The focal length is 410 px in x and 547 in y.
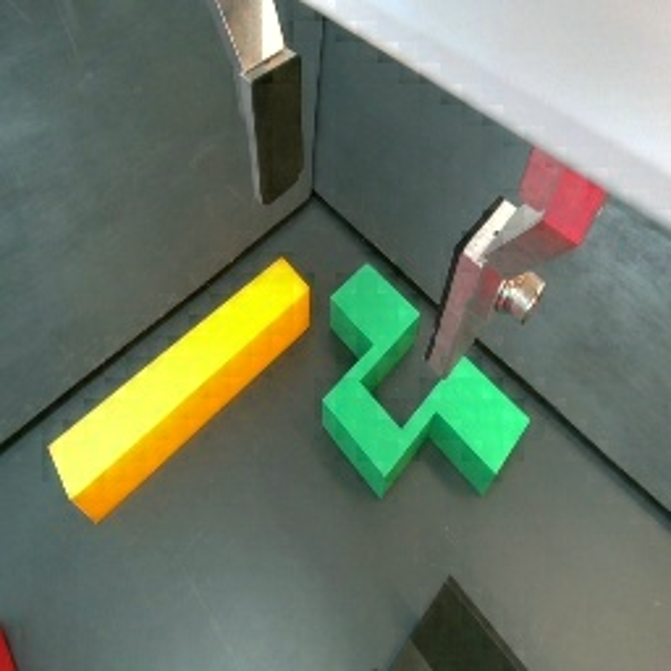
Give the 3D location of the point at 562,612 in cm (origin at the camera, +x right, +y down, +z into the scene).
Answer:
(15.1, 13.2, 26.1)

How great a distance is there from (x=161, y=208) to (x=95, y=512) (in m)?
0.19

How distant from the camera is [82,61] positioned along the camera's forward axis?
317 millimetres

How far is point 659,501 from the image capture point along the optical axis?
288 mm

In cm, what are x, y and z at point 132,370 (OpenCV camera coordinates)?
(-16.3, 2.0, 34.1)

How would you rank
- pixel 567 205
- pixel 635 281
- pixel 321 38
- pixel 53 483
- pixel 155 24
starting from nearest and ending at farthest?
pixel 567 205, pixel 635 281, pixel 53 483, pixel 155 24, pixel 321 38

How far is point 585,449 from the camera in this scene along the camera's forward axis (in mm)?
313

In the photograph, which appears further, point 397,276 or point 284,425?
point 397,276

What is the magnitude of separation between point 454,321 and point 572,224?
0.04 m

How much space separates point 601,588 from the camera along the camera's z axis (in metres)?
0.27

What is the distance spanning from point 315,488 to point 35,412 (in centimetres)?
21.8

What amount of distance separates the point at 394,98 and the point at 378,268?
11.5 cm

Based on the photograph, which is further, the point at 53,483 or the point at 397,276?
the point at 397,276

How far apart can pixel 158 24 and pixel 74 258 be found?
0.542ft

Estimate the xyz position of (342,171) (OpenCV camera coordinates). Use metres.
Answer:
(0.015, -0.126, 0.414)

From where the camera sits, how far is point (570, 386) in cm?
31.7

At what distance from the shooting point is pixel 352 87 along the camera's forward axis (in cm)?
37.2

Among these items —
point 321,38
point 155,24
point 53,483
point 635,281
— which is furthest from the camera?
point 321,38

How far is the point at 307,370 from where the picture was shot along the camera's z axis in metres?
0.34

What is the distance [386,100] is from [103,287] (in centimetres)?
26.4

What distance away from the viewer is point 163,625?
0.836 ft

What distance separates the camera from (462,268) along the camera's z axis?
11.6 centimetres

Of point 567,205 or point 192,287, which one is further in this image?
point 192,287
